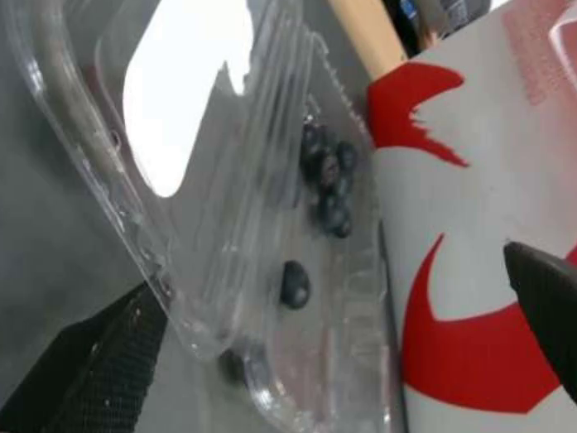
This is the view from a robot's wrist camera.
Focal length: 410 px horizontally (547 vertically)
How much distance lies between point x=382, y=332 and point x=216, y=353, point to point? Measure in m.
0.148 m

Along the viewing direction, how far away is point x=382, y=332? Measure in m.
0.260 m

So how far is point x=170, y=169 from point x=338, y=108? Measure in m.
0.177 m

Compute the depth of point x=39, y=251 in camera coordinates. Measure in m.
0.102 m

